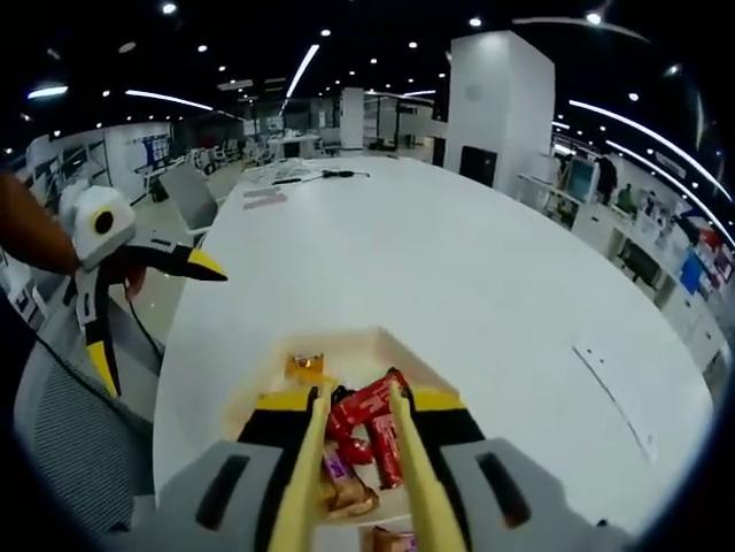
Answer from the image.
[request] How much distance separates the camera from the spot at pixel (286, 400)?
[reply] Around 8.7 centimetres.
[request] Can you tell how far the red bar at (365, 405) is from the camera?
[reply] Around 19.7 centimetres.
[request] Give the depth of the tray at (380, 340) relative to the camera.
[reply] Around 26.4 centimetres.
